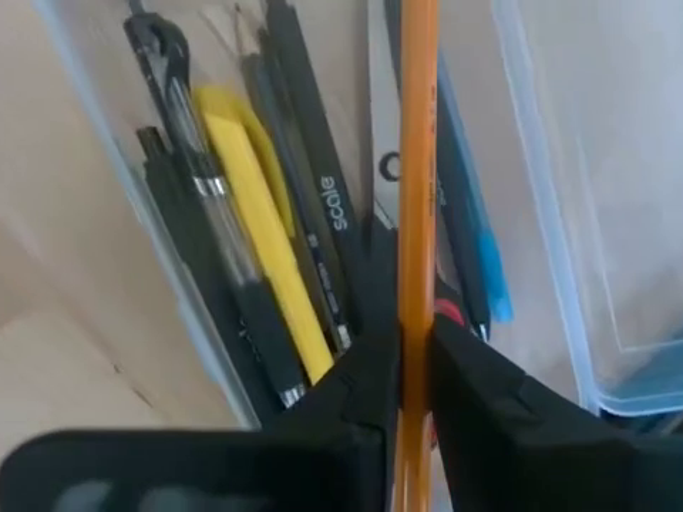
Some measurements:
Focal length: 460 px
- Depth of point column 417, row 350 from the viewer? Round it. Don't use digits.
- Nine centimetres
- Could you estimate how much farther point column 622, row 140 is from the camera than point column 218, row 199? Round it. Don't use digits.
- Six centimetres
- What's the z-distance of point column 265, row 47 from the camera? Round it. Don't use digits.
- Fifteen centimetres
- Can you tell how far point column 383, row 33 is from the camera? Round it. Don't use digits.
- Sixteen centimetres
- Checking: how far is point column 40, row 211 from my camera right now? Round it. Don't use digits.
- Fourteen centimetres
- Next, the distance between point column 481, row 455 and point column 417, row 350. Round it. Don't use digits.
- Three centimetres
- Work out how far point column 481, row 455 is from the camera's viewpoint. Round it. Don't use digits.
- Seven centimetres
